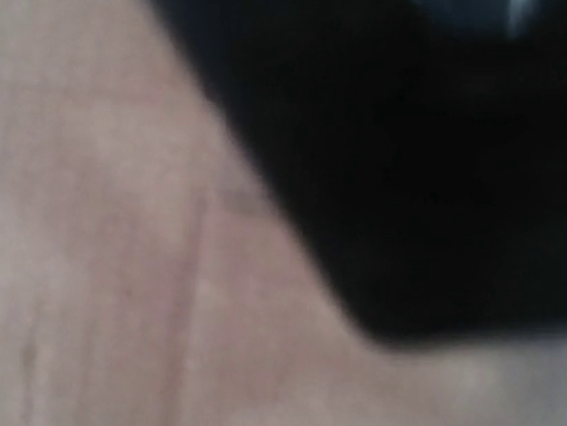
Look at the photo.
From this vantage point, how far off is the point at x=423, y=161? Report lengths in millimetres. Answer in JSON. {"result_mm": 104}
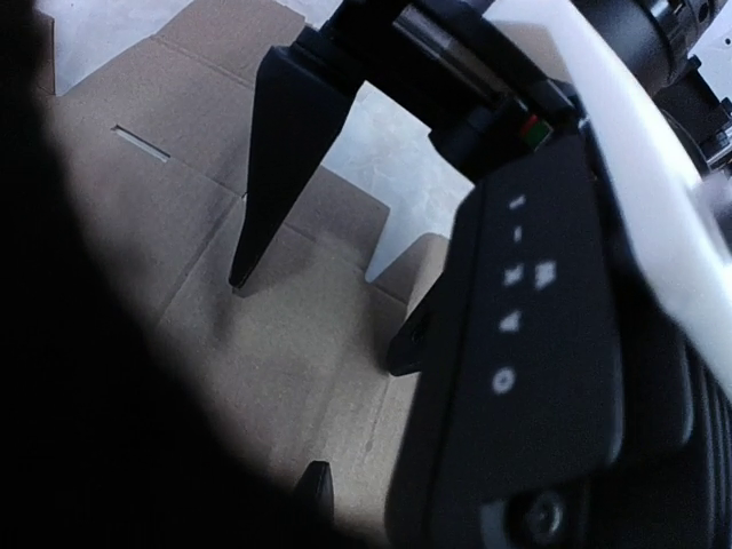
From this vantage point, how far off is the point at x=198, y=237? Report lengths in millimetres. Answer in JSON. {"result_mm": 140}
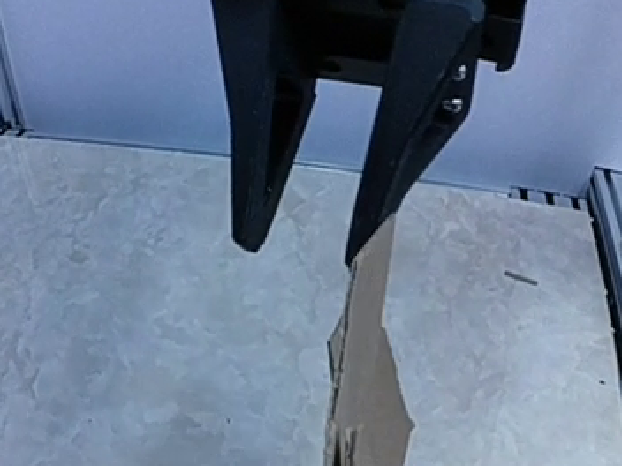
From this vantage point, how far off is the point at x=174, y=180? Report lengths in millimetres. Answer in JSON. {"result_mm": 620}
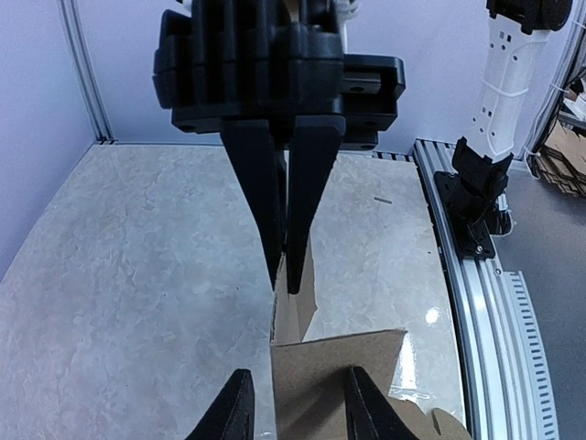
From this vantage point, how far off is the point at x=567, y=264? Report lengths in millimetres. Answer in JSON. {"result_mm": 437}
